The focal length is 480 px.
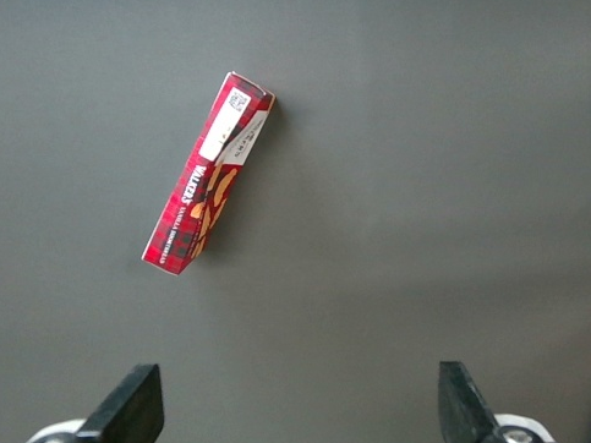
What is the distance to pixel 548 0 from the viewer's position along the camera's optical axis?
0.51 meters

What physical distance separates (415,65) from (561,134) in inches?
7.52

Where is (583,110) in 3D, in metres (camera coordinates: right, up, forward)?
(0.337, 0.130, 0.528)

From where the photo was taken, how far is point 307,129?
0.56 m

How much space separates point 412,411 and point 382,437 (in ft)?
0.18

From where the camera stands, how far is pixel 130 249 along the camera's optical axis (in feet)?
1.96

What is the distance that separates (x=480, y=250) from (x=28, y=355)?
584 millimetres

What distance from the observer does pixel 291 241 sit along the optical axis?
0.58 metres

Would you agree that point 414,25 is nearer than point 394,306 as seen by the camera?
Yes

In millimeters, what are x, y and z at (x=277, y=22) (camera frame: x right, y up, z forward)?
(-20, 225, 536)

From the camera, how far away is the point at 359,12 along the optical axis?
52.8 cm

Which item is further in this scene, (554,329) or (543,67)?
(554,329)

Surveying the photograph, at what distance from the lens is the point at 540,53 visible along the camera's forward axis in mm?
520

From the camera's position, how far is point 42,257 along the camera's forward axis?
0.61 metres

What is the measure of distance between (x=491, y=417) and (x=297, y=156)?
476mm

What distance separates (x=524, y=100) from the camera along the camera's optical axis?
53.1 centimetres

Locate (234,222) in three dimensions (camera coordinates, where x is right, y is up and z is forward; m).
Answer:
(-0.073, -0.001, 0.585)

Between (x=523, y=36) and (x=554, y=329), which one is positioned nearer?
(x=523, y=36)

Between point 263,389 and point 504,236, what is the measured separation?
36.1 centimetres

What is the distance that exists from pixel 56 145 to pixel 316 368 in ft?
1.37

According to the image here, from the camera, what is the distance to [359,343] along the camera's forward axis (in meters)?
0.60
